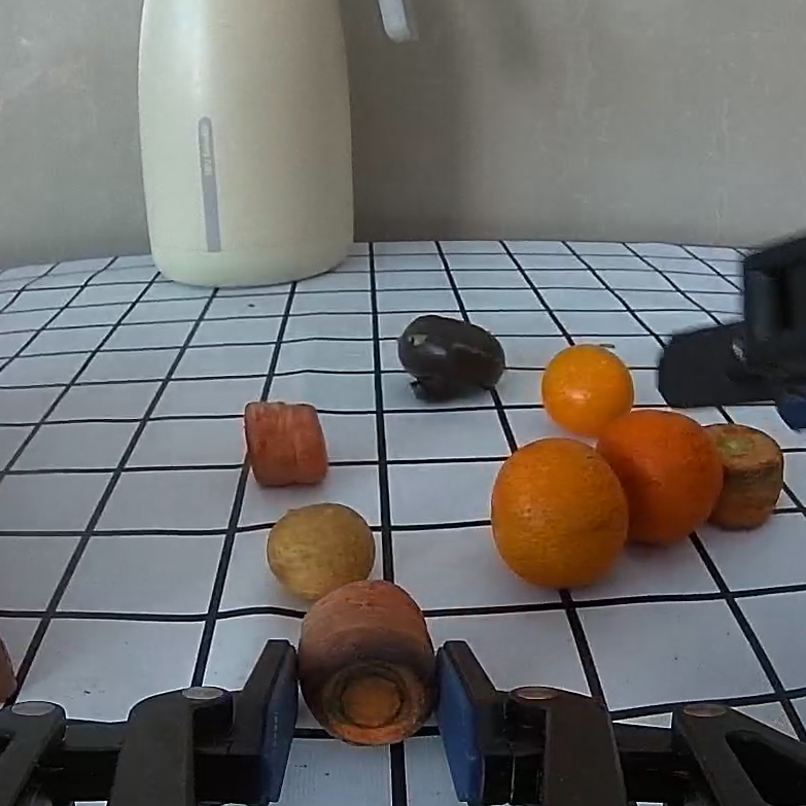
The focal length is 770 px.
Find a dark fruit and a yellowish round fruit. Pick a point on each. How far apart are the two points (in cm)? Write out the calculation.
Dark fruit: pixel (451, 357), depth ≈ 29.1 cm
Yellowish round fruit: pixel (319, 551), depth ≈ 19.1 cm
Offset across the image ≈ 7.8 cm
Depth offset = 29.1 - 19.1 = 10.0 cm
Straight-line distance = √(offset across the image² + depth offset²) = √(7.8² + 10.0²) = 12.7 cm
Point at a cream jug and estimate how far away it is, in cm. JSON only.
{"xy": [250, 74], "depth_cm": 39.0}
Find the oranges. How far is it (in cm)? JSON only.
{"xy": [559, 512], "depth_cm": 18.7}
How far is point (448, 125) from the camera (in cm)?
52.9
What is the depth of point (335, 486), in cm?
25.5
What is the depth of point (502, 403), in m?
0.307
